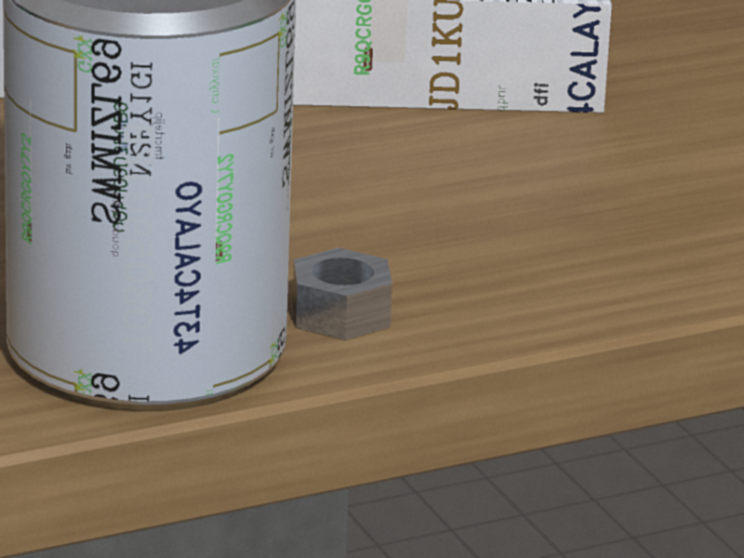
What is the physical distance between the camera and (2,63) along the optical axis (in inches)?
41.77

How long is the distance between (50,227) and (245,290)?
5.2 centimetres

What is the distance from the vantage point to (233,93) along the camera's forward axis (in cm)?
85.5

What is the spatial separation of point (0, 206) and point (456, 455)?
0.533 feet

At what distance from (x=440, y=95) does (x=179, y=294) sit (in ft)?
0.71

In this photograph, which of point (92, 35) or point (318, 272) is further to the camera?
point (318, 272)

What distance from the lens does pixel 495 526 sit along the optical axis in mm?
2470

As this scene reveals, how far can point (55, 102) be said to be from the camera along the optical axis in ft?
2.81

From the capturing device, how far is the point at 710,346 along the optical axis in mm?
950

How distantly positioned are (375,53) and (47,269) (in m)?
0.21

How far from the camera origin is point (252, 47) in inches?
33.61

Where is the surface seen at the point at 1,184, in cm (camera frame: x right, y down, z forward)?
(-10.8, -2.8, 101.1)

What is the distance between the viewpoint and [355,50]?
106.2 centimetres

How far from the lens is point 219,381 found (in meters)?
0.89

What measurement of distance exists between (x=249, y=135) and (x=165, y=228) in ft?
0.10

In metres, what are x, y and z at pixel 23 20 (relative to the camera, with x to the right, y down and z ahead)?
(-0.086, -0.064, 0.854)

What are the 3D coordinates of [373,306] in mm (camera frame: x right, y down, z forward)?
(0, 7, 930)

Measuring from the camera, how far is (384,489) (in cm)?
251.2

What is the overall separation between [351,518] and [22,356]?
1585mm
